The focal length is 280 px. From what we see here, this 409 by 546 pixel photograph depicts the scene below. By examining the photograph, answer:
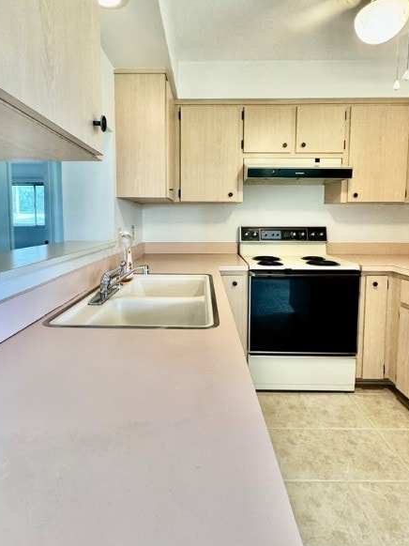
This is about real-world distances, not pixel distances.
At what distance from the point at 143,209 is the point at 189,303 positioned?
58.5 inches

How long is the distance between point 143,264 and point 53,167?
0.86m

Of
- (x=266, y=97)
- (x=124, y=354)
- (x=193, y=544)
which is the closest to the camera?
(x=193, y=544)

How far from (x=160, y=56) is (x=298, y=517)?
7.79 ft

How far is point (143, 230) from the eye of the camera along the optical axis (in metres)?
2.52

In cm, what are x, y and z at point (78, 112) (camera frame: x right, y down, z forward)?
(-27, -34, 55)

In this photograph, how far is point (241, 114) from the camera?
211cm

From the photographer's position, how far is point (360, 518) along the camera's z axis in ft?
4.40

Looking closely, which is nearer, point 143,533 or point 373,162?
point 143,533

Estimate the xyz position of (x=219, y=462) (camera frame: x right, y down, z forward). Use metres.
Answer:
(0.02, 0.26, 0.44)

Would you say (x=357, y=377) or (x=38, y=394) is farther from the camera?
(x=357, y=377)

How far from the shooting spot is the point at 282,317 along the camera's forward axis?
2041 mm

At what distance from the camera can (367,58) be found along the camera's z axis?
6.73ft

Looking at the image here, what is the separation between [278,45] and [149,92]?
1050 mm

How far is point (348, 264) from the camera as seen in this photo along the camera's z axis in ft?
6.86

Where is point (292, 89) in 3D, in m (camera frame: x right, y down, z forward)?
(0.71, -1.49, 2.11)

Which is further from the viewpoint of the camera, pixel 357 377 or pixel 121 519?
pixel 357 377

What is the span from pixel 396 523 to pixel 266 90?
8.67ft

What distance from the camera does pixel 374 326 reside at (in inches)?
83.5

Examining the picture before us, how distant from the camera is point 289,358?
6.96 feet

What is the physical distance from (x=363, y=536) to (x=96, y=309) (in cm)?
140

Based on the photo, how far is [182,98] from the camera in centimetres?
209

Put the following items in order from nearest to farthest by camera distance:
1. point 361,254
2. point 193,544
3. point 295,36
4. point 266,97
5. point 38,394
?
point 193,544 < point 38,394 < point 295,36 < point 266,97 < point 361,254
